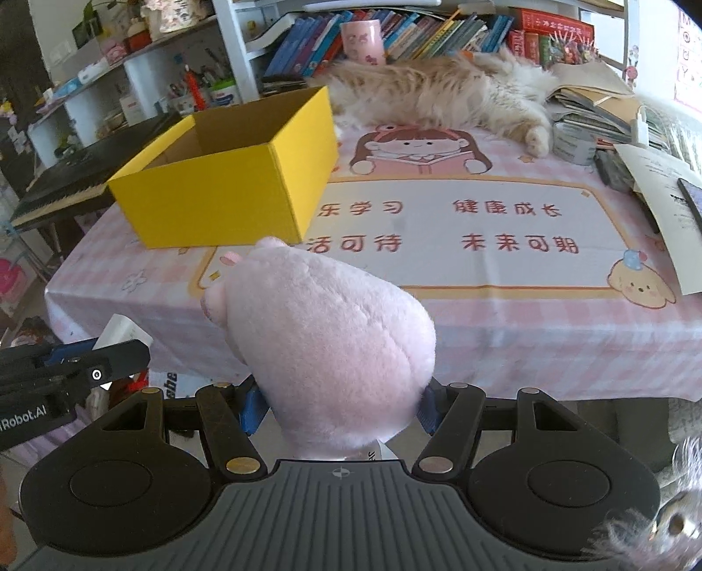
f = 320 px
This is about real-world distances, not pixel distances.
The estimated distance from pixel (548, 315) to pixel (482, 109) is 40.1 centimeters.
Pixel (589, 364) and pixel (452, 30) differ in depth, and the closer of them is pixel (589, 364).
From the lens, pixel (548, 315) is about 23.7 centimeters away.
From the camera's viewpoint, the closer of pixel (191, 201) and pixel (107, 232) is pixel (191, 201).
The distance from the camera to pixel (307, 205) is 35.3 centimeters.
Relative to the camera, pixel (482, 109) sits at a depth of 45.6 centimeters.
